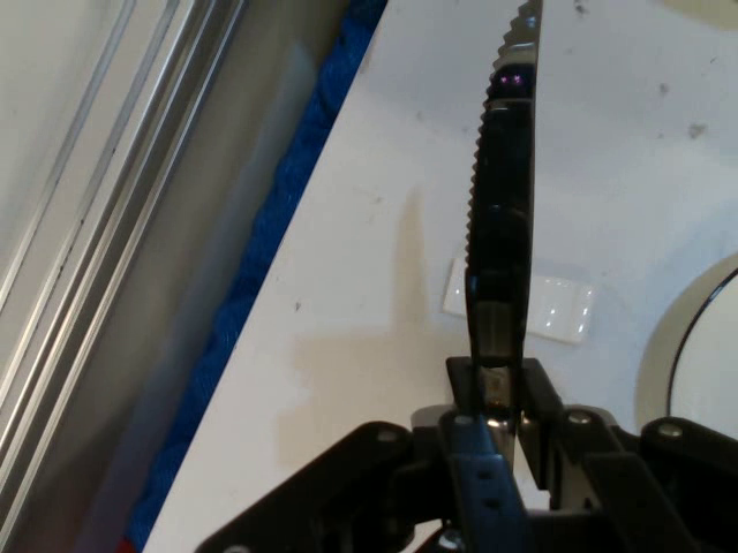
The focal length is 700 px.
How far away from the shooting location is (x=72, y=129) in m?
0.47

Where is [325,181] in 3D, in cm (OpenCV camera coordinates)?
(-2.6, -5.6, 41.2)

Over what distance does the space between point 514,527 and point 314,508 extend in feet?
0.10

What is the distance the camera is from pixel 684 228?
1.172ft

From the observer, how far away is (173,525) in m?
0.42

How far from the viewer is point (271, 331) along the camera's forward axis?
0.41 m

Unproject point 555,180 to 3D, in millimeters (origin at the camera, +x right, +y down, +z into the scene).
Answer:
(100, -51, 376)

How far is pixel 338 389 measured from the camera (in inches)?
15.72

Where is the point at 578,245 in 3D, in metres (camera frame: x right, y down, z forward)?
(0.110, -0.016, 0.370)

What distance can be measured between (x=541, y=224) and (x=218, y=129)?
0.33 meters

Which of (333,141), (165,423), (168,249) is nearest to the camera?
(333,141)

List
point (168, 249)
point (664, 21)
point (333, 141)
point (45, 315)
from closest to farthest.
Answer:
point (664, 21) → point (333, 141) → point (45, 315) → point (168, 249)

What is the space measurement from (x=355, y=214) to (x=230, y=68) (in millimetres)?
228

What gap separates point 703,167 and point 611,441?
0.902 ft

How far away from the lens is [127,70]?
465mm

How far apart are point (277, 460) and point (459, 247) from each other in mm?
162

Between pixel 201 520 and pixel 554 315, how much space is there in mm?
237

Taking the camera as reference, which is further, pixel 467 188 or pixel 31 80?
pixel 31 80

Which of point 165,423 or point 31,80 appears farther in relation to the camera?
point 165,423

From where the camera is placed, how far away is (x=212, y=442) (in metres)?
0.42

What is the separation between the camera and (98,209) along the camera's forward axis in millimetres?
463

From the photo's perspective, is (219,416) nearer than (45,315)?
Yes

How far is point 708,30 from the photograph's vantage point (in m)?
0.36
